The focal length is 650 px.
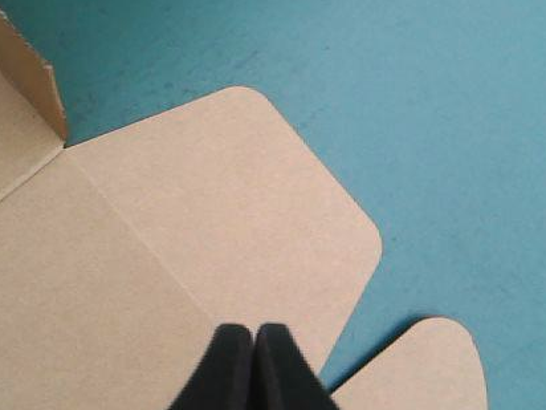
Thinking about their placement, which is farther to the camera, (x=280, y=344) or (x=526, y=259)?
(x=526, y=259)

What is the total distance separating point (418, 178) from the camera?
0.36 meters

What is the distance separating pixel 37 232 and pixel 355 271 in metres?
0.17

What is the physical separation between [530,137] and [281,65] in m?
0.15

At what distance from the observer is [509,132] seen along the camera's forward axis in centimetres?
37.5

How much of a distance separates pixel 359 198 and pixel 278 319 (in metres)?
0.08

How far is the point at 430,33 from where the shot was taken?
374 mm

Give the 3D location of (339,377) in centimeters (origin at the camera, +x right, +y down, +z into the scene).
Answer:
(3.5, 8.9, 34.3)

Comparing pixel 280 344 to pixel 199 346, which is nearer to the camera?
pixel 280 344

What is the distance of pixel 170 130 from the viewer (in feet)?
1.11

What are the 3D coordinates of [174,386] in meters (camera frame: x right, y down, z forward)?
(-0.049, 0.091, 0.327)

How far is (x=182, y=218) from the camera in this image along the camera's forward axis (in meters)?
0.34

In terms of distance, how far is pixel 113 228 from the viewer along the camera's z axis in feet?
1.08

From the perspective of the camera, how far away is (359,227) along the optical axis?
0.35 m

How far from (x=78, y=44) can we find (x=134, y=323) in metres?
0.15

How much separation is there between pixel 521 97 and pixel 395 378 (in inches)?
6.80

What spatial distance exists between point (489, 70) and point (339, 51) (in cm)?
8.7

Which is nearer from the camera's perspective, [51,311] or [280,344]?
[280,344]

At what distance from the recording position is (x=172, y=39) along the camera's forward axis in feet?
1.14

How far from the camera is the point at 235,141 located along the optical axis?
346 mm

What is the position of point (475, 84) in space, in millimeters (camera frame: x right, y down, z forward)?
(113, -68, 375)
